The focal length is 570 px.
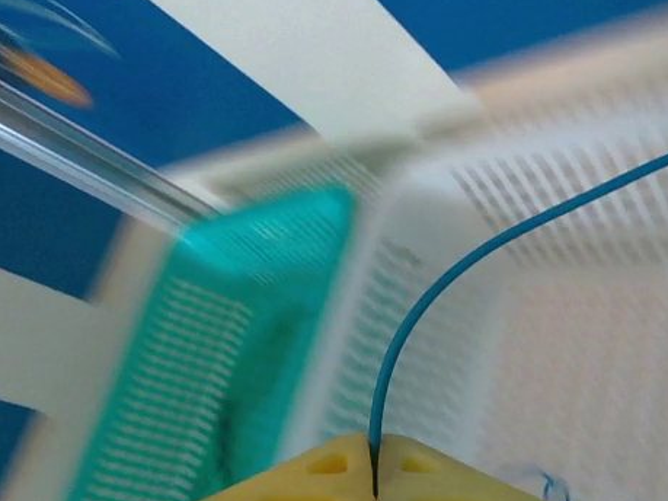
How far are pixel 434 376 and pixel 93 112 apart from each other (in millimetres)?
369

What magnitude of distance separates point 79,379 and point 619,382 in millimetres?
489

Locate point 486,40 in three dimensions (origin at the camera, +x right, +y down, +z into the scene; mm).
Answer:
(72, -99, 268)

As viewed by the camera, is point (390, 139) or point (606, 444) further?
point (390, 139)

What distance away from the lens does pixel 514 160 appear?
0.291 metres

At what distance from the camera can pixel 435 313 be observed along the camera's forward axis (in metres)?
0.346

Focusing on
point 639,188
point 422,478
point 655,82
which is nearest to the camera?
point 422,478

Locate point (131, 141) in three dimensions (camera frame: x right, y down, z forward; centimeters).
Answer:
(-18.5, -10.0, 53.9)

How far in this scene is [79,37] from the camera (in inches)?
15.47

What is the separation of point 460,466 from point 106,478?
48.6cm

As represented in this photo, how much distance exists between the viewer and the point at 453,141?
32.9cm

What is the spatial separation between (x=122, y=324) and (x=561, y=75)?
488 millimetres

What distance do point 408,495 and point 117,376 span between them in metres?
0.485

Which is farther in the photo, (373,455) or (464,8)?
(464,8)

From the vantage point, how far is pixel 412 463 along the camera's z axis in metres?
0.080

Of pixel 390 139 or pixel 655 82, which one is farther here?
pixel 390 139

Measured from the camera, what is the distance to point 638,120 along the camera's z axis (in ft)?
0.776

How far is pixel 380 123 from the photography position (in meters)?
0.367

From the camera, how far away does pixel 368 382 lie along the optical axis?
0.322m

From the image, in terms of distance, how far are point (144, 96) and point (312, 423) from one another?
28.3cm

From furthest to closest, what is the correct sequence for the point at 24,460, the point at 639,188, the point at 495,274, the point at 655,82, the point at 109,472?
the point at 24,460 → the point at 109,472 → the point at 495,274 → the point at 639,188 → the point at 655,82

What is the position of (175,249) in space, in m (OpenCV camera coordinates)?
(-0.148, 0.000, 0.547)

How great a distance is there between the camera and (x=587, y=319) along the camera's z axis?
318mm
